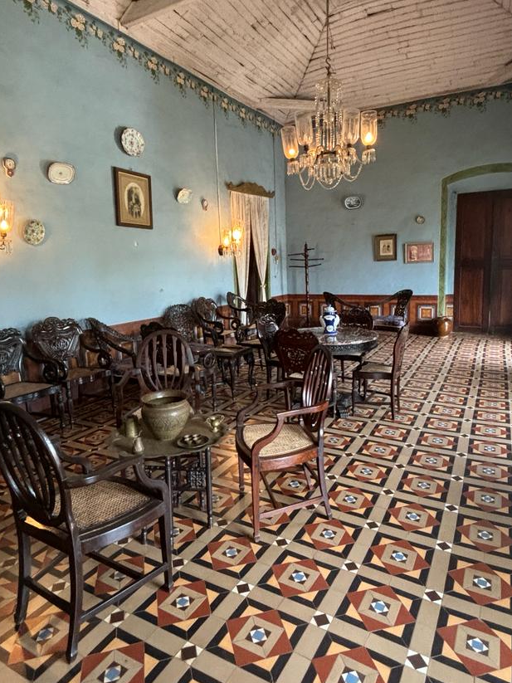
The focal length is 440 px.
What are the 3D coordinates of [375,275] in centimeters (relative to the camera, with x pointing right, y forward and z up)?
(241, 867, 135)

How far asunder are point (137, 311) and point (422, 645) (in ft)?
15.9

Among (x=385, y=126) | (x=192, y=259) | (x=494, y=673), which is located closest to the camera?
(x=494, y=673)

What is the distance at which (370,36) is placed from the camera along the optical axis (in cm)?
619

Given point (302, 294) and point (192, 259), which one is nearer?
point (192, 259)

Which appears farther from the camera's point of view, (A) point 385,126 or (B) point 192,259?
(A) point 385,126

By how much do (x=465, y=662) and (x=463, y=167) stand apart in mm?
7871

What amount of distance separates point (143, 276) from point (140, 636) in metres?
4.54

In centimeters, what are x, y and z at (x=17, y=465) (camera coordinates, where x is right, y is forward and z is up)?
(-93, 179, -48)

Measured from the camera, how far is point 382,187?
27.1 ft

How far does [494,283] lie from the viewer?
8.01 m

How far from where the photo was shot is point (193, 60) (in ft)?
19.7

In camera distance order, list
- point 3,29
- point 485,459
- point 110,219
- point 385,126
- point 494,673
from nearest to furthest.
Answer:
point 494,673 → point 485,459 → point 3,29 → point 110,219 → point 385,126

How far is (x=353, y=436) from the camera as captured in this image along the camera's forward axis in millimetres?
3758

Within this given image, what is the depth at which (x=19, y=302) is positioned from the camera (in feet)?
14.6

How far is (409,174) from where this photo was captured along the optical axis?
26.3 ft

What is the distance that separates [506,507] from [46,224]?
4.72 meters

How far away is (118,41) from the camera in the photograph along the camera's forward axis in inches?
203

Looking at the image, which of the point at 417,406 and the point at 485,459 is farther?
the point at 417,406

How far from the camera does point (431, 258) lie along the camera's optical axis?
26.6ft

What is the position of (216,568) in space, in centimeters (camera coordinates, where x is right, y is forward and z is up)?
(-19, 229, -113)

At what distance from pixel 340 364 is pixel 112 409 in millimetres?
2969

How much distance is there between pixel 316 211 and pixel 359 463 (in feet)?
22.2
